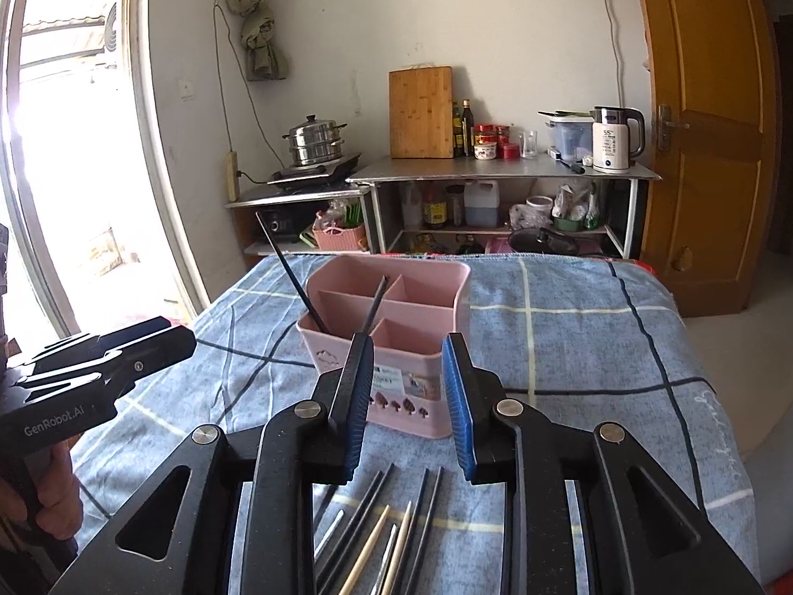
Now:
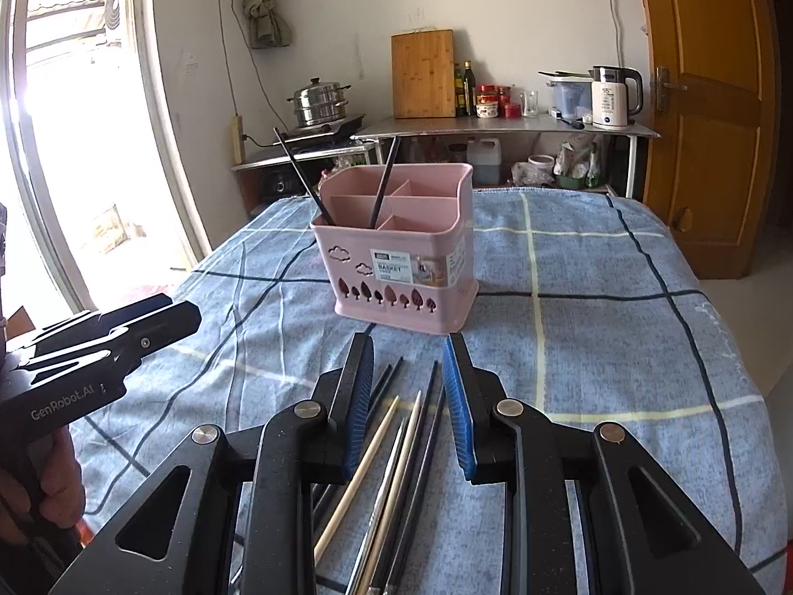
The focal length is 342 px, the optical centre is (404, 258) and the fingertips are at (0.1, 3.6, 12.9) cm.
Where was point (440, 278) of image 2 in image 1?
[433, 393]
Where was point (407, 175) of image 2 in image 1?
[400, 269]
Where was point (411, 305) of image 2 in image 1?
[403, 410]
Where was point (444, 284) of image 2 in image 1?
[437, 398]
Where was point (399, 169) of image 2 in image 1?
[392, 264]
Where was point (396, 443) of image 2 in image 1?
[387, 550]
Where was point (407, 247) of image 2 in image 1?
[398, 364]
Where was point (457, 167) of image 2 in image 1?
[454, 267]
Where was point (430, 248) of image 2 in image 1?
[423, 368]
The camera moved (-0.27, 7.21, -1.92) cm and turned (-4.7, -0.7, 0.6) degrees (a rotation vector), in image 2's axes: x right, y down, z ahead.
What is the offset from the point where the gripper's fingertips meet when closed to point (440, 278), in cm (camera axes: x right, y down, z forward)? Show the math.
Same point in image 1: (433, 393)
Lens distortion: too large to triangulate
Depth ≈ 29.4 cm
Right of the camera = (x - centre x) · depth / focal length = (440 - 404) · 29.4 / 342 = 3.1 cm
Down from the camera = (y - centre y) · depth / focal length = (278 - 258) · 29.4 / 342 = 1.7 cm
From the fingertips = (right, down, depth) - fingertips = (3.1, 1.7, 29.4) - (0.1, 3.6, 12.9) = (3.0, -1.9, 16.5) cm
If I closed now, would that point be between the fingertips? no
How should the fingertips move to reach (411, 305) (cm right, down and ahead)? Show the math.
Same point in image 1: (403, 410)
Lens distortion: too large to triangulate
Depth ≈ 32.7 cm
Right of the camera = (x - centre x) · depth / focal length = (411 - 404) · 32.7 / 342 = 0.7 cm
Down from the camera = (y - centre y) · depth / focal length = (305 - 258) · 32.7 / 342 = 4.5 cm
From the fingertips = (right, down, depth) - fingertips = (0.7, 4.5, 32.7) - (0.1, 3.6, 12.9) = (0.6, 0.9, 19.8) cm
If I closed now, would that point be between the fingertips? no
